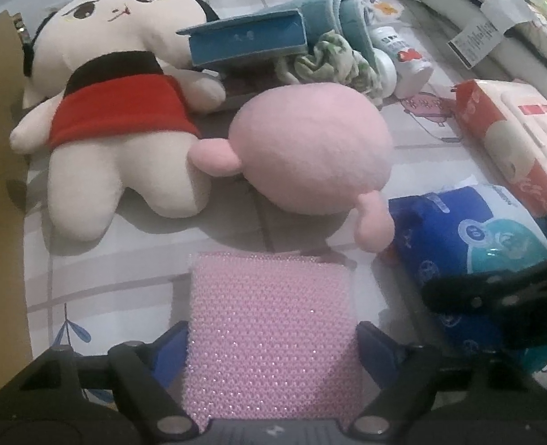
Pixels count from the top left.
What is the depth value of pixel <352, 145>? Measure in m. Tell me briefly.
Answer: The estimated depth of pixel <352, 145> from the camera is 0.168 m.
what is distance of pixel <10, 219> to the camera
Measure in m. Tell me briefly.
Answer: Pixel <10, 219> has a depth from the camera of 0.182 m.
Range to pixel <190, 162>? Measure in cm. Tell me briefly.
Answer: From the viewpoint of this photo, pixel <190, 162> is 19.0 cm away.
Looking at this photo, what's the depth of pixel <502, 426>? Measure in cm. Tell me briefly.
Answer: Looking through the camera, pixel <502, 426> is about 4.6 cm away.
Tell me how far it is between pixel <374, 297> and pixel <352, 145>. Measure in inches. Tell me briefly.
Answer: Going straight from pixel <374, 297> to pixel <352, 145> covers 3.7 in.
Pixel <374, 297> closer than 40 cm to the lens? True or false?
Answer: true
